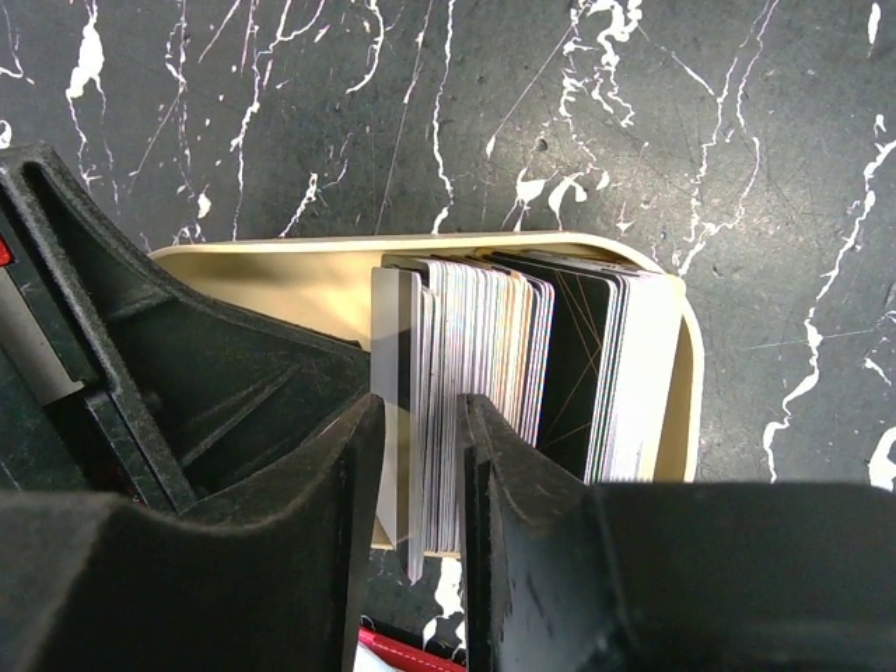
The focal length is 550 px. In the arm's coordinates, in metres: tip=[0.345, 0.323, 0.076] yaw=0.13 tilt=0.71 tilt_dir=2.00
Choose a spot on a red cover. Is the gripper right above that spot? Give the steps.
Red cover: at (387, 650)
Spot straight below the gripper: (419, 403)
Error right in the image ≈ -0.030 m
Error up in the image ≈ -0.131 m
Image right, in the arm's axes = (cos(yaw), sin(yaw)) = (cos(0.13), sin(0.13)) = (0.992, 0.130)
Image up, in the arm's axes = (-sin(yaw), cos(yaw)) = (-0.130, 0.992)
Move = error right * image right + error up * image up = -0.030 * (0.992, 0.130) + (-0.131) * (-0.130, 0.992) = (-0.013, -0.134) m
New position = tip + move = (0.345, 0.323) + (-0.013, -0.134) = (0.332, 0.189) m
Length of the move = sqrt((-0.013)^2 + (-0.134)^2) = 0.135 m
Lined up (within 0.02 m)? 0.135 >= 0.02, so no
